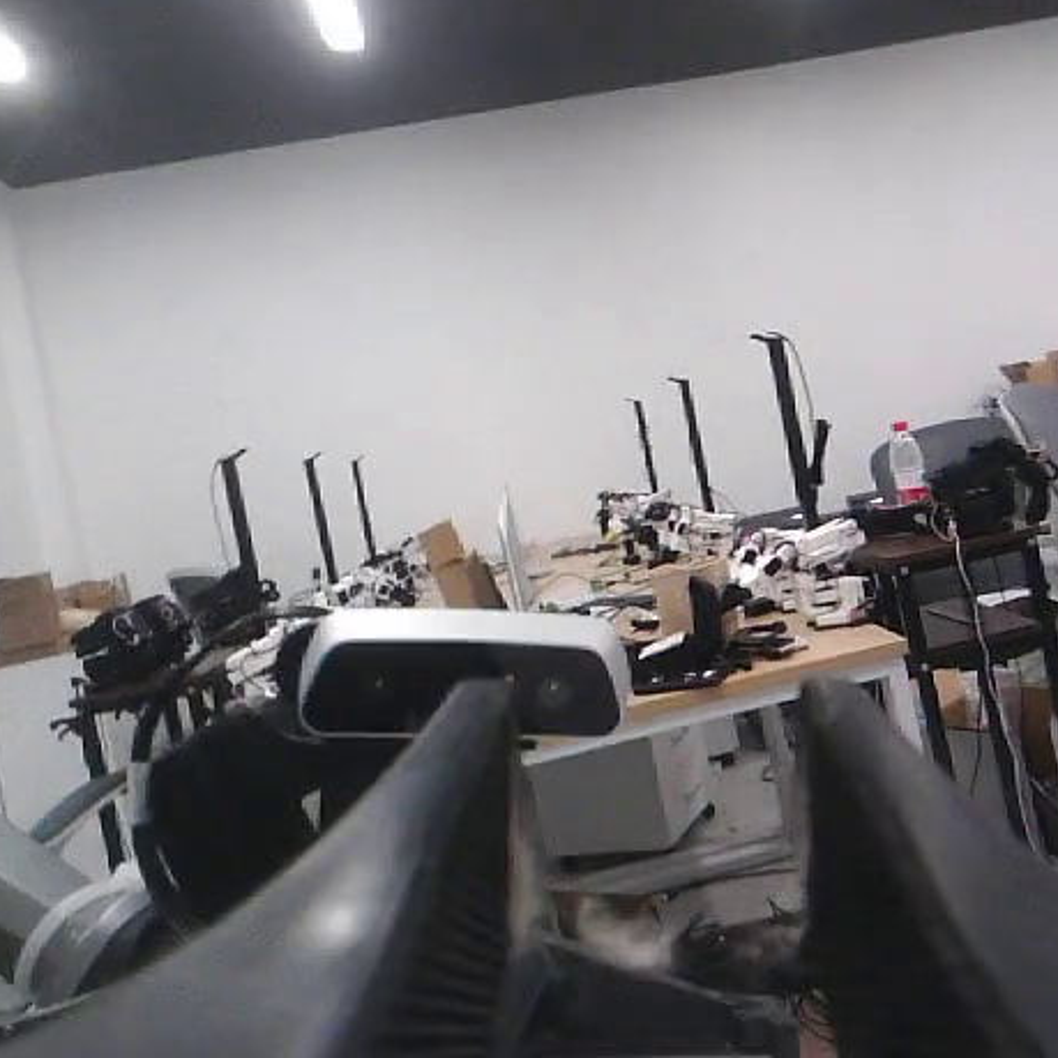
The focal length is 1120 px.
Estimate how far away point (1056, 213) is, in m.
5.051
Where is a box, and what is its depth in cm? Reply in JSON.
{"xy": [24, 602], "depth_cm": 459.7}
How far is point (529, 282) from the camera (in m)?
5.063
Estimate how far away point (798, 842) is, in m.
2.973
